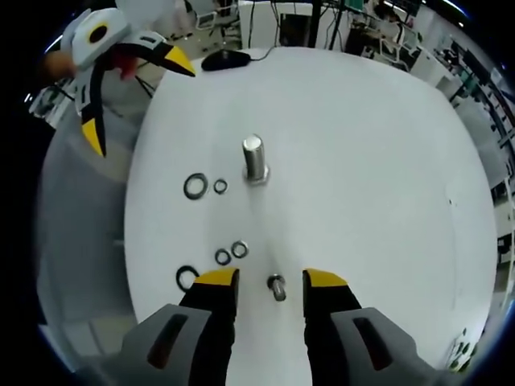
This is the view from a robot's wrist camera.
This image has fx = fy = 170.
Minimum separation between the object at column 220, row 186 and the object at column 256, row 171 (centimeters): 2
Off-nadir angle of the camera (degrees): 20
